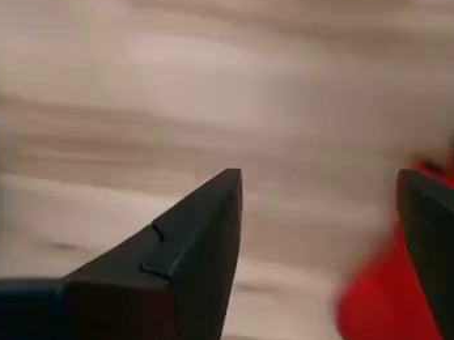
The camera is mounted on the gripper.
Measure how far the glove seen at column 401, row 290 is from the gripper's fingertips. Reply in plain English.
roughly 13.5 cm
